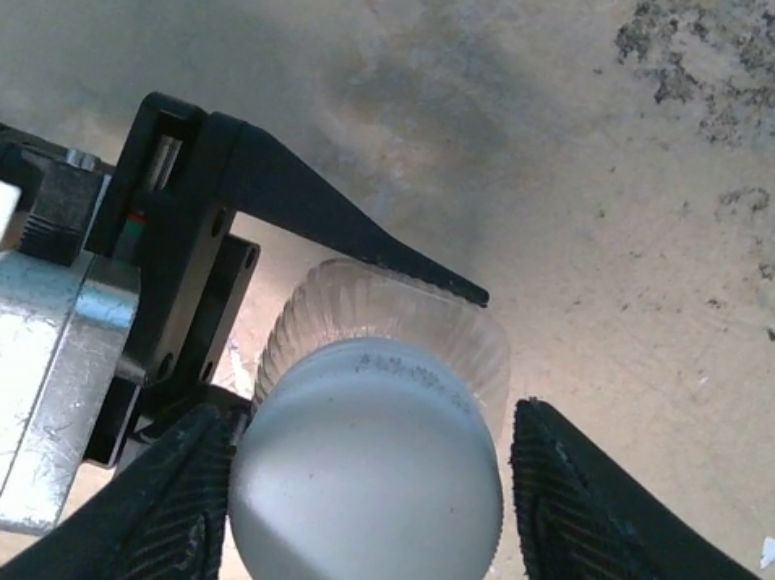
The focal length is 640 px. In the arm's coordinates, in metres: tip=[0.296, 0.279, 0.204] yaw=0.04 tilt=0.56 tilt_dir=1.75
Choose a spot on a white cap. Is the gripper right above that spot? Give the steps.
White cap: pixel (367, 494)
Where the gripper would land: (371, 436)
Offset right in the image ≈ -0.001 m
Offset up in the image ≈ -0.008 m
Image right, in the arm's axes = (cos(yaw), sin(yaw)) = (cos(0.04), sin(0.04)) = (0.999, 0.040)
Image up, in the arm's axes = (-sin(yaw), cos(yaw)) = (-0.040, 0.999)
Move = offset right · image right + offset up · image up = -0.001 · (0.999, 0.040) + (-0.008) · (-0.040, 0.999) = (-0.001, -0.008) m
Goal = tip + move = (0.296, 0.279) + (-0.001, -0.008) = (0.295, 0.271) m
Length of the move = √((-0.001)² + (-0.008)²) = 0.008 m
Lined up (within 0.02 m)? 0.008 < 0.02, so yes
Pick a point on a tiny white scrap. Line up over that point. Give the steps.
Tiny white scrap: pixel (774, 548)
Where the gripper would land: (371, 436)
Offset right in the image ≈ 0.152 m
Offset up in the image ≈ -0.097 m
Image right, in the arm's axes = (cos(yaw), sin(yaw)) = (cos(0.04), sin(0.04)) = (0.999, 0.040)
Image up, in the arm's axes = (-sin(yaw), cos(yaw)) = (-0.040, 0.999)
Move = offset right · image right + offset up · image up = 0.152 · (0.999, 0.040) + (-0.097) · (-0.040, 0.999) = (0.156, -0.091) m
Goal = tip + move = (0.296, 0.279) + (0.156, -0.091) = (0.452, 0.188) m
Length of the move = √(0.156² + (-0.091)²) = 0.181 m
Lined up before moving (within 0.02 m)? 0.181 ≥ 0.02, so no
